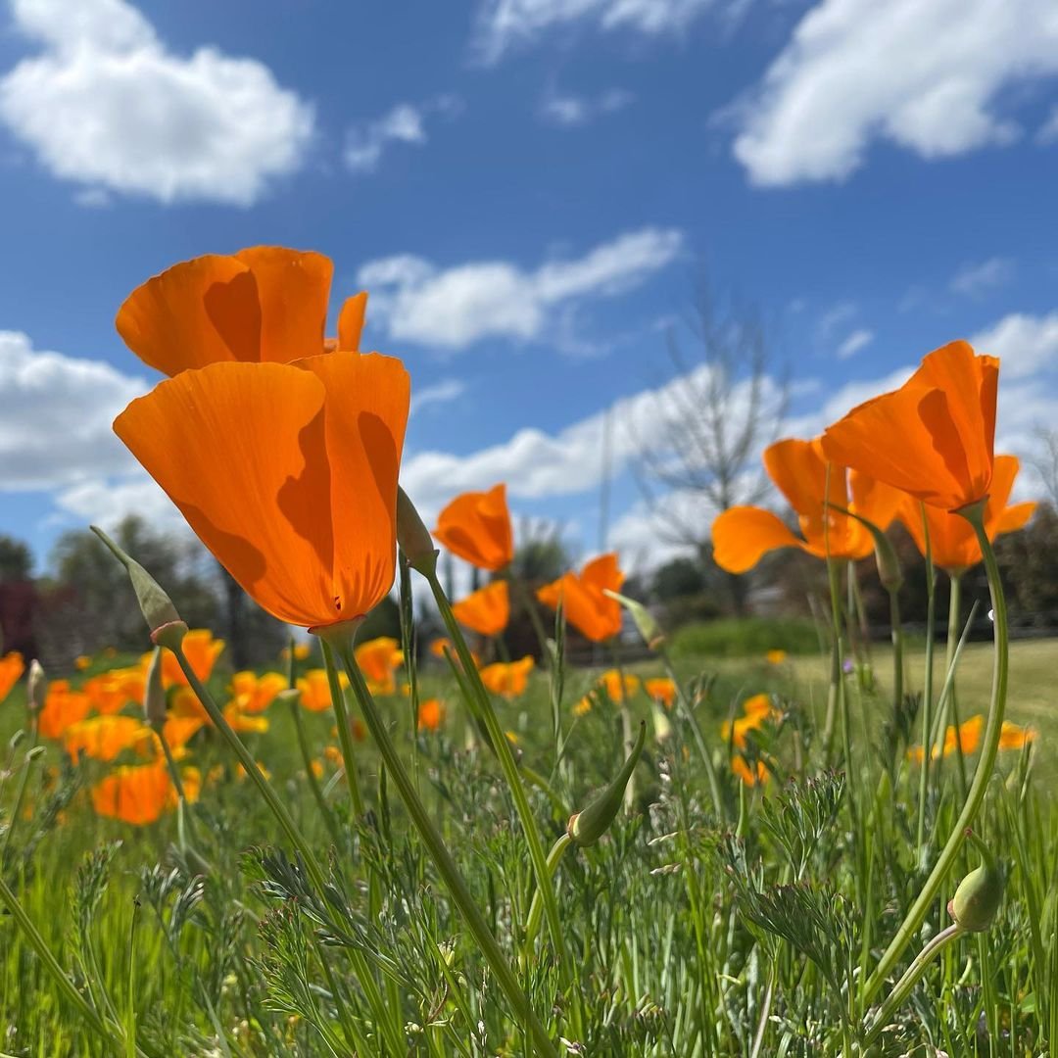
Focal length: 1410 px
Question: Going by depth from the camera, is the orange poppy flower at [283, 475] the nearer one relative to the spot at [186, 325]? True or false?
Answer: True.

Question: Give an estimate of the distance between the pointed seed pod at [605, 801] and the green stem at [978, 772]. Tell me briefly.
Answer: Around 6.5 cm, point to point.

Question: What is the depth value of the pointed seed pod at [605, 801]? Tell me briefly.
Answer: Approximately 25.0 cm.

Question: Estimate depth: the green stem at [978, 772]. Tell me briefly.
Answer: 24.5 cm or so.

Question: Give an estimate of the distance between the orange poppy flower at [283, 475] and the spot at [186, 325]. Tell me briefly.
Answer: Straight line: 6.9 cm.

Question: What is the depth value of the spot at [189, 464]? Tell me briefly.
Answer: I'd estimate 23.6 cm.

